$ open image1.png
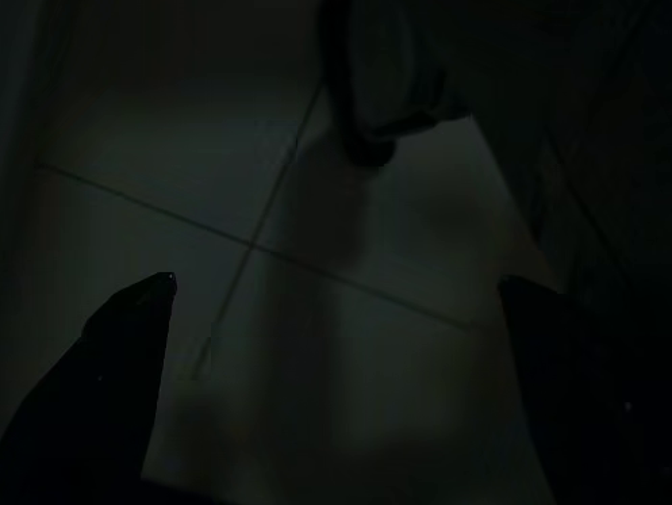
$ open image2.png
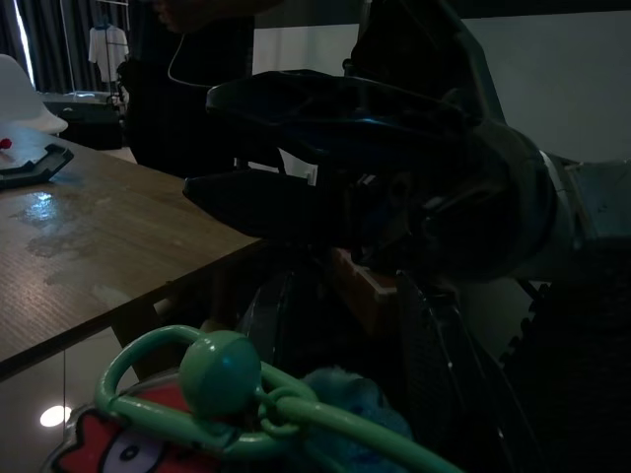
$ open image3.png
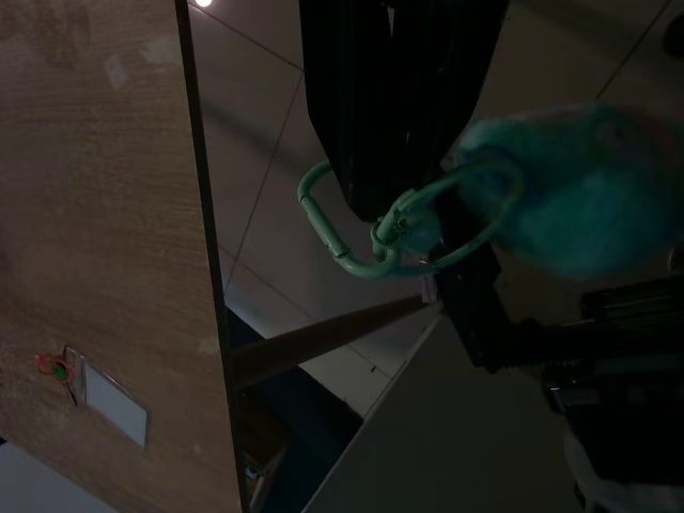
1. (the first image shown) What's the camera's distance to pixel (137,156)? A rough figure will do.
About 22 inches
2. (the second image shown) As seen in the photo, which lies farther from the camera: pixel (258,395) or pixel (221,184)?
Pixel (221,184)
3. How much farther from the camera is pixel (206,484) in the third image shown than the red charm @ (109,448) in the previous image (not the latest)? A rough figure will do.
12 inches
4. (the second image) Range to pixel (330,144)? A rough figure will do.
About 4 inches
